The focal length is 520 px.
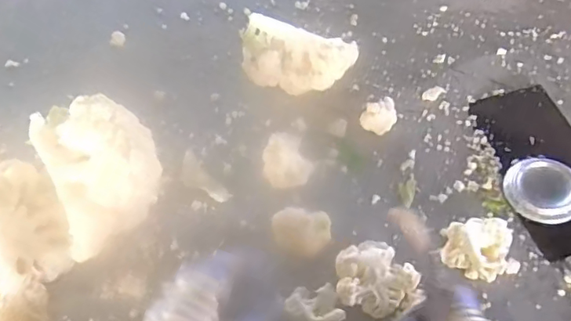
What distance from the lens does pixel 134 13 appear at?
624mm

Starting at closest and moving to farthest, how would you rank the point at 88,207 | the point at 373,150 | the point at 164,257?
the point at 88,207 < the point at 164,257 < the point at 373,150

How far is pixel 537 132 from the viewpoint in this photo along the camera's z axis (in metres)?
0.478

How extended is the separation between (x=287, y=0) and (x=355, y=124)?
0.673ft

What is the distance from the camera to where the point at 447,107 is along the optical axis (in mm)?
511

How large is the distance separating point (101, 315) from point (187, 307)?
13.6 centimetres

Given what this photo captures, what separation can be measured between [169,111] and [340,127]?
0.573 ft

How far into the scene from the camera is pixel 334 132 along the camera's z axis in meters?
0.500

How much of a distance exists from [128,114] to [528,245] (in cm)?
34.2

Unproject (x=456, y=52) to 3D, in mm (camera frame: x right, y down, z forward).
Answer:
(183, -116, 553)

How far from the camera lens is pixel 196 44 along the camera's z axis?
593mm

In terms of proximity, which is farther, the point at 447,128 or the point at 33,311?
the point at 447,128

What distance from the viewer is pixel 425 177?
0.468m

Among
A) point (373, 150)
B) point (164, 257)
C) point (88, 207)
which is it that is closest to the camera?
point (88, 207)

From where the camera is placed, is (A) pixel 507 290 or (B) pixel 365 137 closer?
(A) pixel 507 290

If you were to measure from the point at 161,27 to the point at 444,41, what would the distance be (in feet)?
1.056

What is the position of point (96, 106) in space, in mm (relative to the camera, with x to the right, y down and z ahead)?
(-147, -43, 405)

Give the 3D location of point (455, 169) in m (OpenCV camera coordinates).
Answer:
(0.154, 0.008, 0.470)

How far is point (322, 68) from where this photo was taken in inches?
19.82

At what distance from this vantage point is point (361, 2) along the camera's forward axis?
609 mm

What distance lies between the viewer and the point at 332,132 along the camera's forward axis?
50.0 centimetres

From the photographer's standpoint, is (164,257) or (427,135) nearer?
(164,257)

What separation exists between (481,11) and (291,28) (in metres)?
0.234
